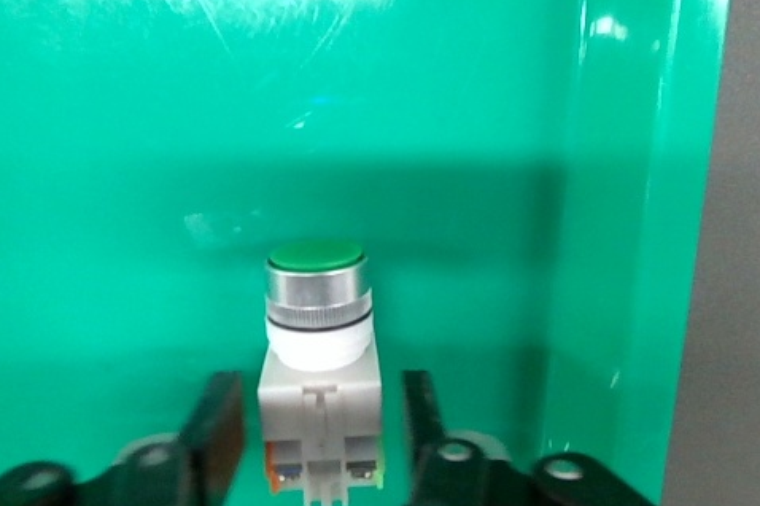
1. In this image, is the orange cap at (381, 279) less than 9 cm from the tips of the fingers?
I don't see an orange cap.
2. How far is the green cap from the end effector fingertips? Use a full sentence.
The distance from the fingertips to the green cap is 4.7 cm.
